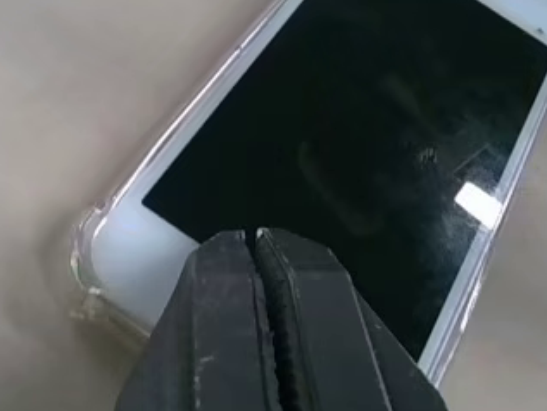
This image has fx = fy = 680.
1. For the spot at pixel (x=106, y=25) and the spot at pixel (x=81, y=270), how much farther from the camera is the first (mm)? Number only.
26
2. In three-dimensional space, how far apart are the spot at pixel (x=314, y=64) and the spot at pixel (x=59, y=249) (mm)? Number only.
61
3. Depth ordering question: the spot at pixel (x=37, y=23) in front of the spot at pixel (x=539, y=123) relative to the camera? (yes/no)
yes
4. Give me the range from the camera to the spot at pixel (x=314, y=64). I need it in mm. Number only.
134
5. depth from camera for the spot at pixel (x=216, y=19)
I need it in mm. Number only.
137
6. At what distance from the camera does the spot at pixel (x=59, y=249) appear (mm)? Number only.
105
